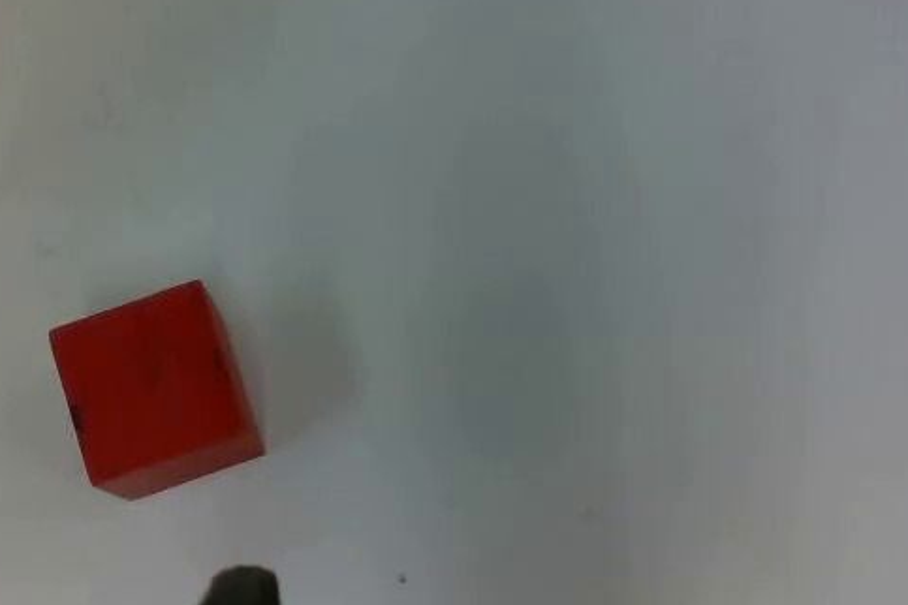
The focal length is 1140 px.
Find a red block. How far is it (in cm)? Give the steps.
Position in the image: (155, 387)
Endpoints: (123, 305), (184, 481)
Span in pixels = √((184 - 123)² + (481 - 305)²) = 186 px
Physical span ≈ 6.0 cm
Distance = focal length × physical span / span in pixels = 1140 × 6.0 / 186 = 36.8 cm
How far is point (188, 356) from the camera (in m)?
0.341
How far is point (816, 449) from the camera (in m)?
0.373
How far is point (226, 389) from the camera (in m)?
0.338
